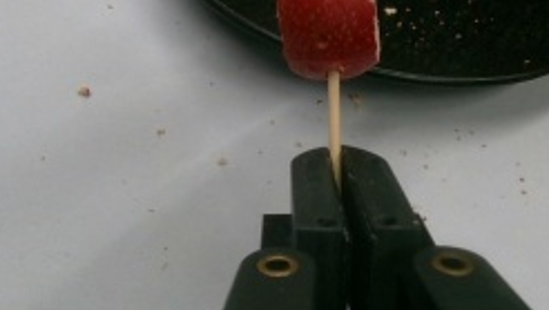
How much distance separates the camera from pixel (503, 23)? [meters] 0.198 m
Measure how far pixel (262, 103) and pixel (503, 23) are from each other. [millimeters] 107 mm
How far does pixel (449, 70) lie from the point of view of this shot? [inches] 6.5 in
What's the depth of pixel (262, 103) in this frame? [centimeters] 17.6 cm
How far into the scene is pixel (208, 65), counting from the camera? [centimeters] 18.5 cm
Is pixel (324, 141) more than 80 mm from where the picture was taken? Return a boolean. true
